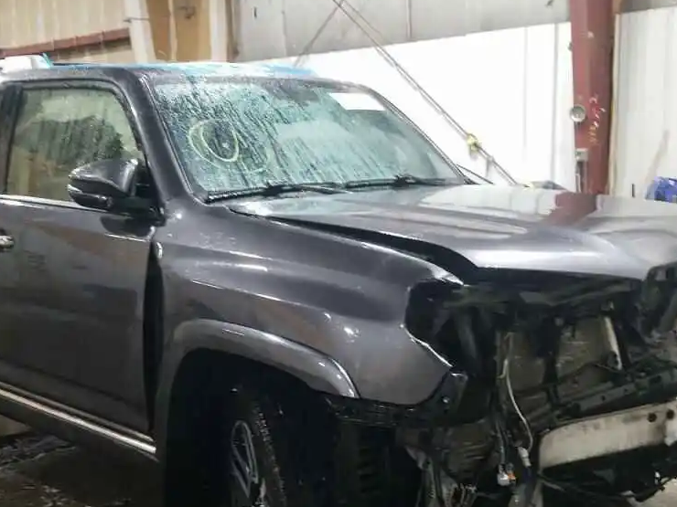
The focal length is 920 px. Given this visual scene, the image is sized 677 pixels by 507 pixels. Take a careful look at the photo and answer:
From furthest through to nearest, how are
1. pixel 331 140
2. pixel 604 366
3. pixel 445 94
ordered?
pixel 445 94, pixel 331 140, pixel 604 366

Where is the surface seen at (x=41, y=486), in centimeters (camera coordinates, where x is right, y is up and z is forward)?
(-130, -102, 391)

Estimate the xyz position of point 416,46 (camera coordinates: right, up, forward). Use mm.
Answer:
(766, 2052, 9434)

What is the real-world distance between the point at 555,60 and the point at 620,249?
6447mm

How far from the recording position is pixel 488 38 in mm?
8879

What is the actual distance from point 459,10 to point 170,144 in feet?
22.8

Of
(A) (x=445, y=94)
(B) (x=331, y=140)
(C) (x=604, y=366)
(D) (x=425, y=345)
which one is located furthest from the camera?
(A) (x=445, y=94)

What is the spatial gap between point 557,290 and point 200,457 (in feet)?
3.92

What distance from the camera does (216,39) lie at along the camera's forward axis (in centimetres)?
1163

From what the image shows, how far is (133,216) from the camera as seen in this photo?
9.54 ft

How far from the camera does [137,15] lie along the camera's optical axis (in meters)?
11.8

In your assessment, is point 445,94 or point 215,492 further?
point 445,94

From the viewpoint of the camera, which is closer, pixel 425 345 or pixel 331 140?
pixel 425 345

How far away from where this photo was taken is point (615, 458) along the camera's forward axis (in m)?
2.64

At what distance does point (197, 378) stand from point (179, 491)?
39 cm

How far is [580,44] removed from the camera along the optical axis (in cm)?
801

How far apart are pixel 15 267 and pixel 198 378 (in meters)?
1.04

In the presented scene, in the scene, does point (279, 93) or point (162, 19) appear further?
point (162, 19)

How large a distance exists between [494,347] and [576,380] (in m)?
0.48

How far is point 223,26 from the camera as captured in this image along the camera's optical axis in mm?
11509

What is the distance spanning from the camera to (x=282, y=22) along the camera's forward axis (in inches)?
429

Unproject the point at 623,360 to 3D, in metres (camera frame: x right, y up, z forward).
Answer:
(0.84, -0.32, 2.79)

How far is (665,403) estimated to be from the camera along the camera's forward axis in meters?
2.71
